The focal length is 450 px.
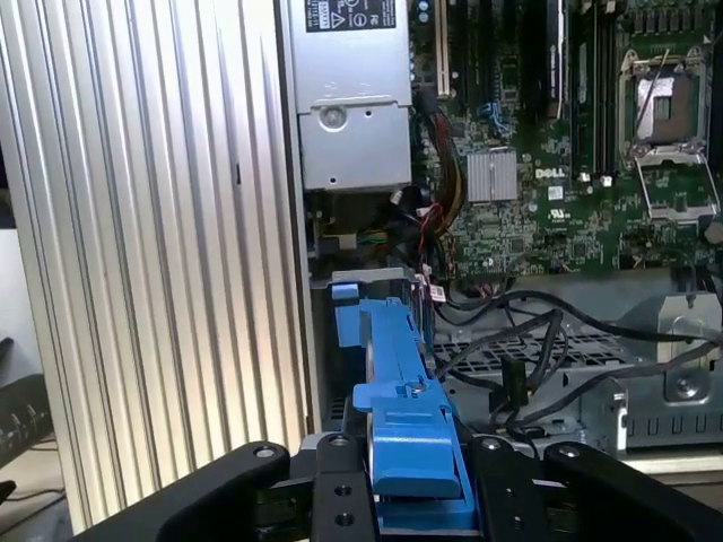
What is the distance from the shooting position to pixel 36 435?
543 mm

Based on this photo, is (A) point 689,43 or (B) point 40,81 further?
(B) point 40,81

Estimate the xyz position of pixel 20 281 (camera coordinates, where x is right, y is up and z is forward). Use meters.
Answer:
(-0.443, -0.006, 0.575)

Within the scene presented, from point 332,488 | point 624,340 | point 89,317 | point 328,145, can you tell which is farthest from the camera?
point 89,317

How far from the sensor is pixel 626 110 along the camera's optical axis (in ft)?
1.320

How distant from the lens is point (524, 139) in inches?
16.11

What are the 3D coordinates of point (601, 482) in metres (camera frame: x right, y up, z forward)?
(0.053, -0.045, 0.098)

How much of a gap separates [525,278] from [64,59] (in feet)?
1.633

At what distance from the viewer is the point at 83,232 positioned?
1.537 ft

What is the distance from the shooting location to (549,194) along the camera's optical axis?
1.364 feet

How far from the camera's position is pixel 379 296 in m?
0.303

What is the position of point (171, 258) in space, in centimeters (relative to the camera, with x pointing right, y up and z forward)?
(-19.7, 2.0, 46.2)

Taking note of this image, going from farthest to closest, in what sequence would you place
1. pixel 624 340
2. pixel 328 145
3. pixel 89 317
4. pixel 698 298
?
pixel 89 317 → pixel 624 340 → pixel 698 298 → pixel 328 145

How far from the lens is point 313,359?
0.926 feet

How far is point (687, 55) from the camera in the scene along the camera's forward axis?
0.396 meters

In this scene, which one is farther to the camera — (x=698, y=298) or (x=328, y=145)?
(x=698, y=298)

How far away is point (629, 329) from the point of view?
1.242ft

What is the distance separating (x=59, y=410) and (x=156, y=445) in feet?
0.390

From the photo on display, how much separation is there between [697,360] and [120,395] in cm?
55.1

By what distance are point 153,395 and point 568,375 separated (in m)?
0.415

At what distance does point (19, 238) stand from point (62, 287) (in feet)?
0.235

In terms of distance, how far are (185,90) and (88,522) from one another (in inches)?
19.24
